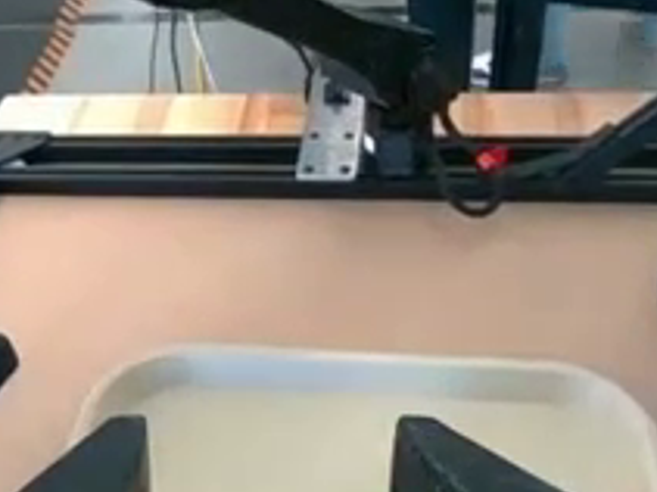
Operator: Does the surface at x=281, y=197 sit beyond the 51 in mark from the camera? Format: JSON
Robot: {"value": false}
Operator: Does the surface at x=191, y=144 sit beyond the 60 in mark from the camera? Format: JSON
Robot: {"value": false}
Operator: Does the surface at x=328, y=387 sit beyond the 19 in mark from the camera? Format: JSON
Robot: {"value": true}
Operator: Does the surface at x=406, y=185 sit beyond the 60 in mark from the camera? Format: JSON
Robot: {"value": false}
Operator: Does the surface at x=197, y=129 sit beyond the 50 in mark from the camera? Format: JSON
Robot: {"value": false}
